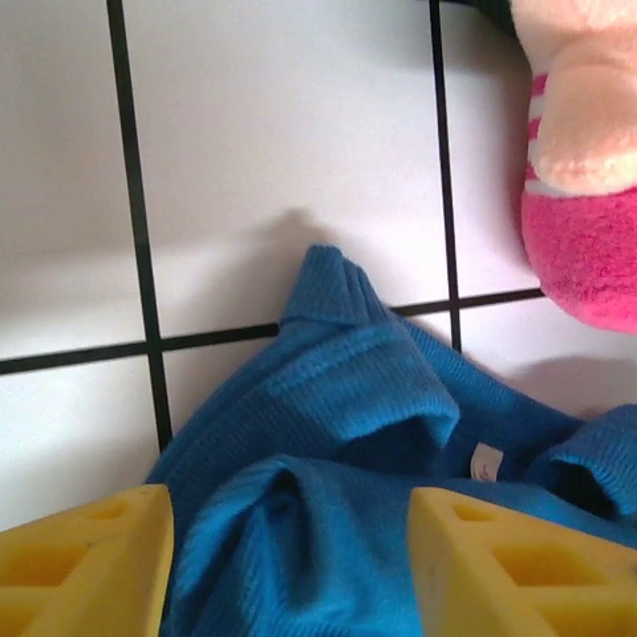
### If this photo were cropped to just its left half, would most of the plush doll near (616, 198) survive the crop?
no

### From the camera's perspective, should a hand pushing the plush doll sideways away from the gripper start on its right or left side?
left

